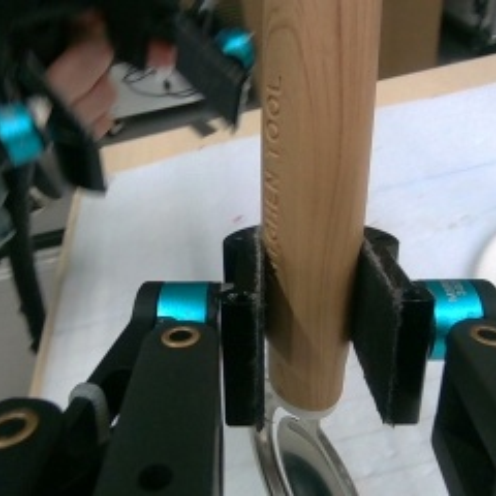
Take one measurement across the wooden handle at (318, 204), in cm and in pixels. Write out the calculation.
Real span ≈ 2.0 cm
Edges: (264, 202), (365, 206)
Apparent span = √((365 − 264)² + (206 − 202)²) = 101 px
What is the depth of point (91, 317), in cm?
31.4
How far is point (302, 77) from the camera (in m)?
0.078
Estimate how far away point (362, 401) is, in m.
0.237
